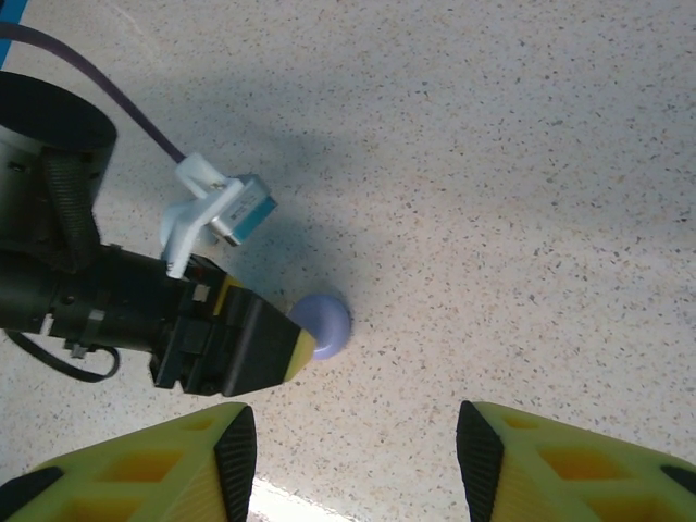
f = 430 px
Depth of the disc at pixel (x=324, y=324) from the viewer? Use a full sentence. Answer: The disc at pixel (x=324, y=324) lies at roughly 0.309 meters from the camera.
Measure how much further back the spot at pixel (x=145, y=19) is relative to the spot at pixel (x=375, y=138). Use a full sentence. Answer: The front-to-back separation from the spot at pixel (x=375, y=138) back to the spot at pixel (x=145, y=19) is 0.143 meters.
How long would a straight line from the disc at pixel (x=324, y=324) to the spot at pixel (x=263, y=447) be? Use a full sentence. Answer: The real-world distance between the disc at pixel (x=324, y=324) and the spot at pixel (x=263, y=447) is approximately 0.110 meters.
